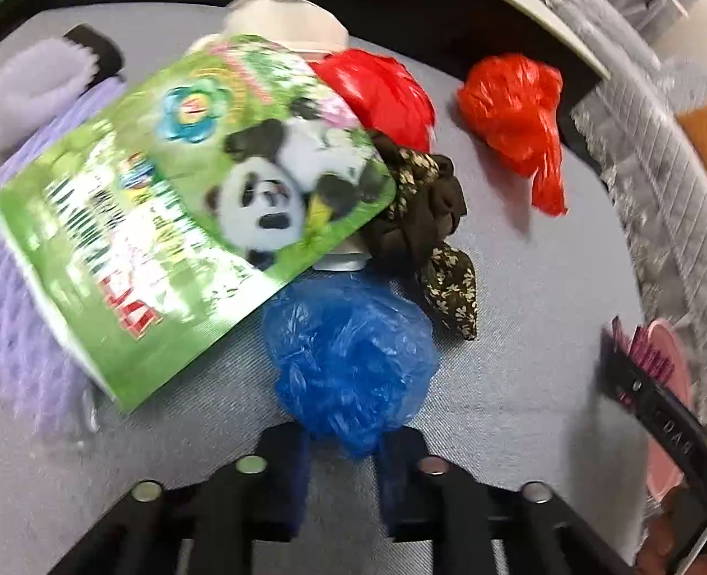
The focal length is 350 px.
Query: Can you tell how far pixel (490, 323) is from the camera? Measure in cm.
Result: 17.0 centimeters
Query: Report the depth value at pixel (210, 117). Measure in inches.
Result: 3.8 inches
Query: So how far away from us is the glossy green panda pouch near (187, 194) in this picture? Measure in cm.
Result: 9.8 centimeters
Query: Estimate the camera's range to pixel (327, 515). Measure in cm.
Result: 11.1 centimeters
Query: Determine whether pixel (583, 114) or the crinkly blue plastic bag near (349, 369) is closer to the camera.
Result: the crinkly blue plastic bag near (349, 369)
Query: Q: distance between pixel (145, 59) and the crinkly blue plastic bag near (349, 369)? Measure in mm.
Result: 229 millimeters
